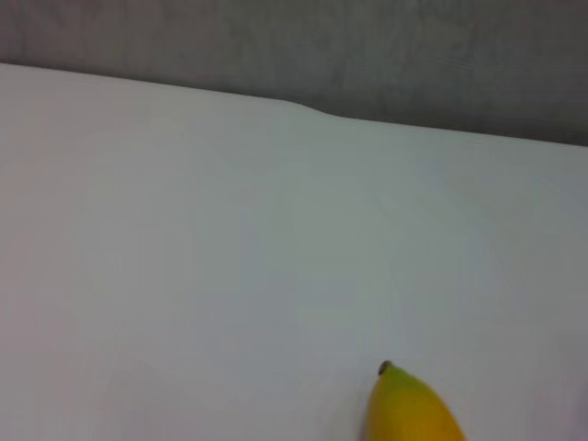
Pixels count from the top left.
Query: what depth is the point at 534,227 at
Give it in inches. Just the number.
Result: 16
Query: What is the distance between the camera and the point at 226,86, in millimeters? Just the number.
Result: 547
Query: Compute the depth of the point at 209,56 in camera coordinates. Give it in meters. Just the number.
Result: 0.53
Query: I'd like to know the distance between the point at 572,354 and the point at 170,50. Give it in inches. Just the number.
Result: 16
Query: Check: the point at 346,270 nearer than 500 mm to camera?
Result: yes
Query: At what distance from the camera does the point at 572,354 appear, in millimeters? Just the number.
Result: 304
